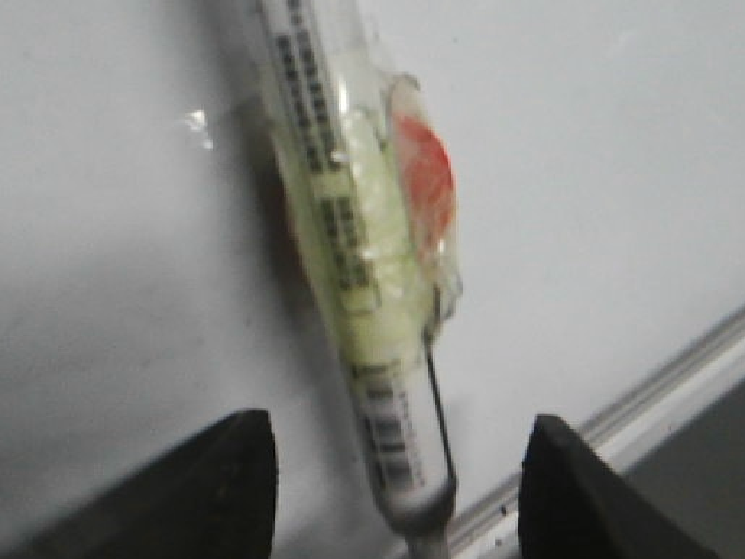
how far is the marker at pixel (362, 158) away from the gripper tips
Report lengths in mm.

51

